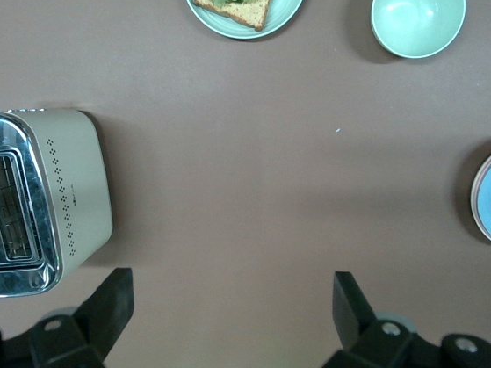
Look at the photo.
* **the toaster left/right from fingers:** 26cm to the left
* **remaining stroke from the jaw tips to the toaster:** 27cm
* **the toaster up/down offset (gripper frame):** 1cm up
